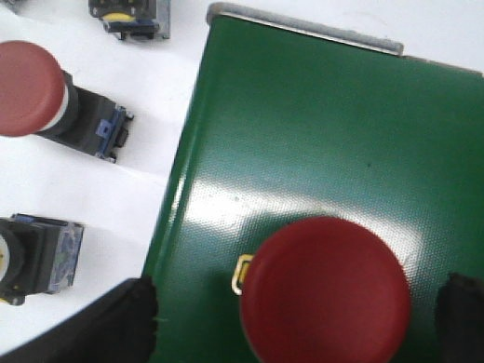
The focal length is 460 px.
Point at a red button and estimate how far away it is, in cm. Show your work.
Pixel: (326, 298)
Edges: (246, 278), (405, 331)
Apparent span = √((405 - 246)² + (331 - 278)²) = 168 px
True span ≈ 4.9 cm
Depth = focal length × true span / apparent span = 460 × 4.9 / 168 = 13.4 cm
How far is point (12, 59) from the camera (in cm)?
17.7
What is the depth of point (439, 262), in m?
0.175
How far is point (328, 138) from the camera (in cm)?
17.9
